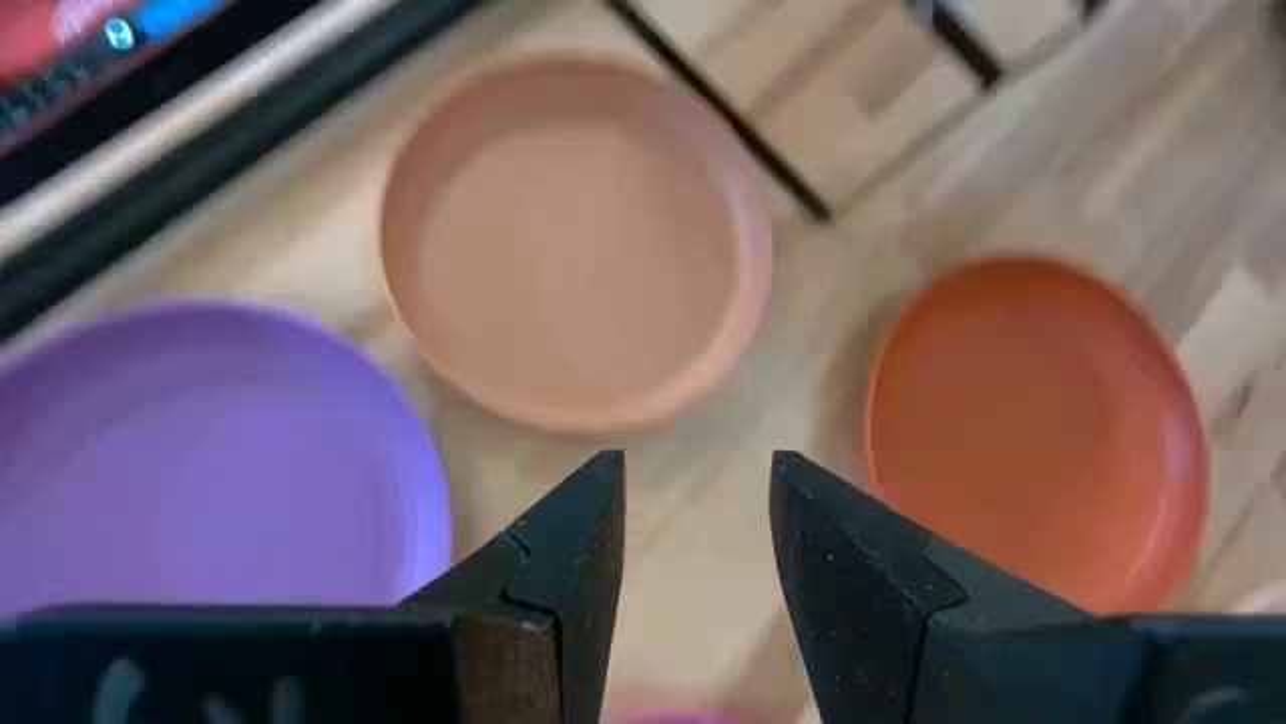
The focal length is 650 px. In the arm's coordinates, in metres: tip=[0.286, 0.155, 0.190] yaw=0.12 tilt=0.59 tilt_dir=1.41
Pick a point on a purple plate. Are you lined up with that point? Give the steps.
Purple plate: pixel (201, 473)
Spot straight below the gripper: (590, 500)
Offset right in the image: about -0.166 m
Offset up in the image: about 0.010 m
Image right, in the arm's axes = (cos(yaw), sin(yaw)) = (cos(0.12), sin(0.12)) = (0.993, 0.120)
Image up, in the arm's axes = (-sin(yaw), cos(yaw)) = (-0.120, 0.993)
Move = offset right * image right + offset up * image up = -0.166 * (0.993, 0.120) + 0.010 * (-0.120, 0.993) = (-0.166, -0.010) m
Goal = tip + move = (0.286, 0.155) + (-0.166, -0.010) = (0.120, 0.145) m
Distance to move = sqrt((-0.166)^2 + (-0.010)^2) = 0.166 m
Lined up (within 0.02 m)? 0.166 >= 0.02, so no
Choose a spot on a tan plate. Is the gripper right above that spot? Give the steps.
Tan plate: pixel (573, 240)
Spot straight below the gripper: (590, 500)
Offset right in the image: about -0.012 m
Offset up in the image: about 0.127 m
Image right, in the arm's axes = (cos(yaw), sin(yaw)) = (cos(0.12), sin(0.12)) = (0.993, 0.120)
Image up, in the arm's axes = (-sin(yaw), cos(yaw)) = (-0.120, 0.993)
Move = offset right * image right + offset up * image up = -0.012 * (0.993, 0.120) + 0.127 * (-0.120, 0.993) = (-0.027, 0.125) m
Goal = tip + move = (0.286, 0.155) + (-0.027, 0.125) = (0.259, 0.280) m
Distance to move = sqrt((-0.027)^2 + 0.125^2) = 0.128 m
Lined up (within 0.02 m)? 0.128 >= 0.02, so no
